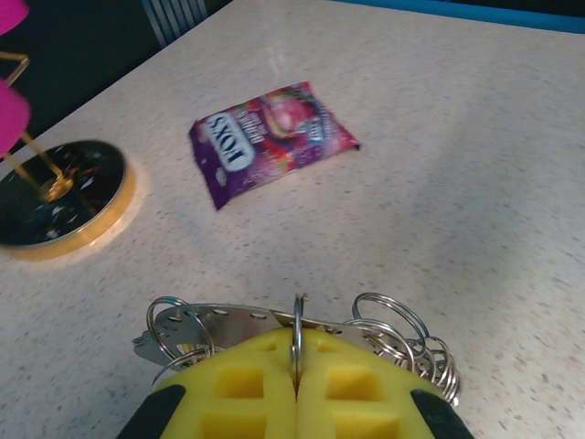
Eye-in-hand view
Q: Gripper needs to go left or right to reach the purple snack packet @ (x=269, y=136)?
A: The purple snack packet @ (x=269, y=136) lies to the gripper's left.
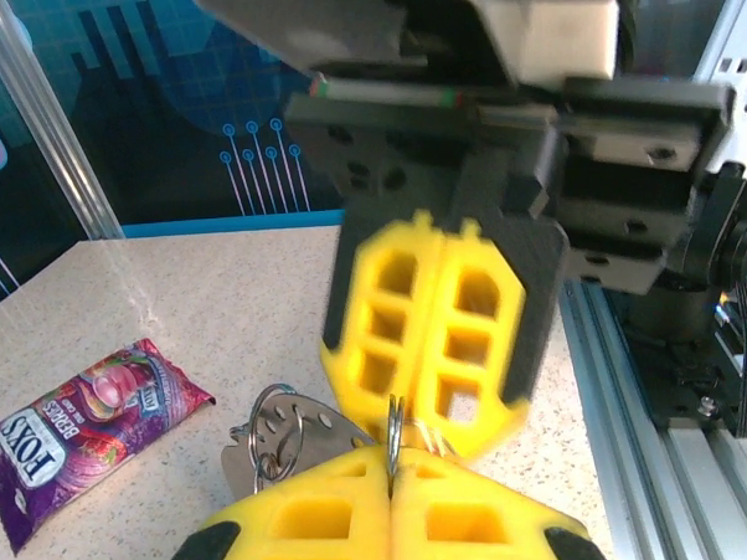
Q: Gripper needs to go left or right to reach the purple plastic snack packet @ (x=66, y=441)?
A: The purple plastic snack packet @ (x=66, y=441) lies to the gripper's left.
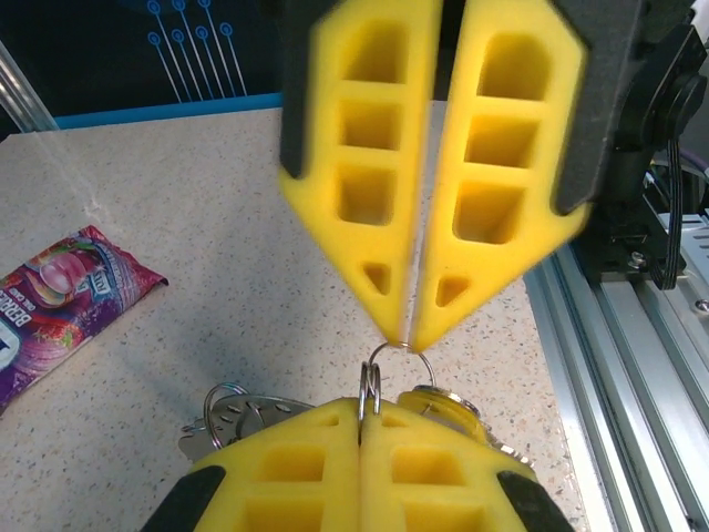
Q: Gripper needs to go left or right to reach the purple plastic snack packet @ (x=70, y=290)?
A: The purple plastic snack packet @ (x=70, y=290) lies to the gripper's left.
